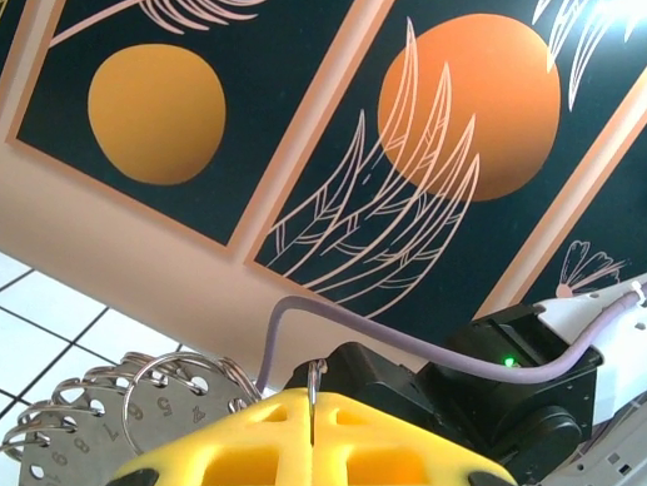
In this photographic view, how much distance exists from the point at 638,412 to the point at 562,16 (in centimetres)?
44.8

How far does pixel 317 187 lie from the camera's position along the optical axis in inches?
25.62

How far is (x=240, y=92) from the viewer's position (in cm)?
61.4

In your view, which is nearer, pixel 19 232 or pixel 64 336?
pixel 64 336

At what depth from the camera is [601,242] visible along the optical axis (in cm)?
67.7

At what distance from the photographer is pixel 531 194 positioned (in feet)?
2.154

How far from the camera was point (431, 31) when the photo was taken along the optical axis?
0.596 meters

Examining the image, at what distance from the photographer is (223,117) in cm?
62.3

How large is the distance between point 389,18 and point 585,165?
313 millimetres

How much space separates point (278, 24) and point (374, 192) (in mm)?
240

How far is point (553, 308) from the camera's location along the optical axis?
32.5cm

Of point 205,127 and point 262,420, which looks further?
point 205,127

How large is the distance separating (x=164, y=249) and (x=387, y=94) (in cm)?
35.7

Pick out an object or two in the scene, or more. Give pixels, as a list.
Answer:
- thin wire ring (313, 382)
- purple cable (402, 338)

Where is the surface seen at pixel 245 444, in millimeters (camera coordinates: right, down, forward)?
(-11, 29, 72)

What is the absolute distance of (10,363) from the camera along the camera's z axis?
0.441 metres

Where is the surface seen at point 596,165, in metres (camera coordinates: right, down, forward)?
(0.350, -0.099, 0.646)

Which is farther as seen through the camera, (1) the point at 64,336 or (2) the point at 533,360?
(1) the point at 64,336
